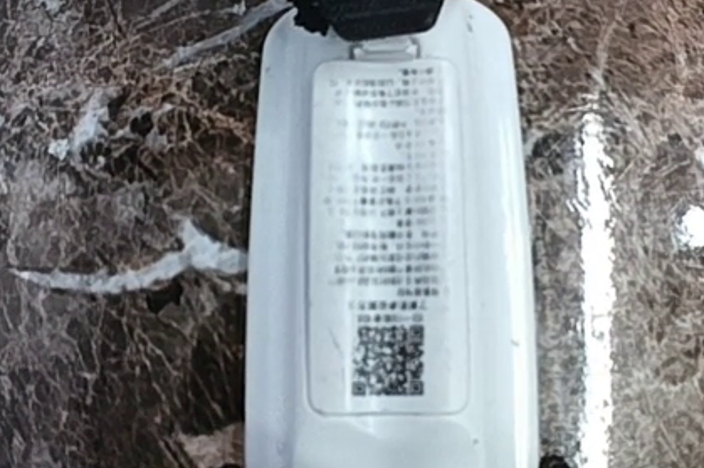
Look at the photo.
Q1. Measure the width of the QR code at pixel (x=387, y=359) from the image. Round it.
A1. 1 centimeter

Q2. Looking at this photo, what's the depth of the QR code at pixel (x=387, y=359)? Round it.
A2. 8 centimeters

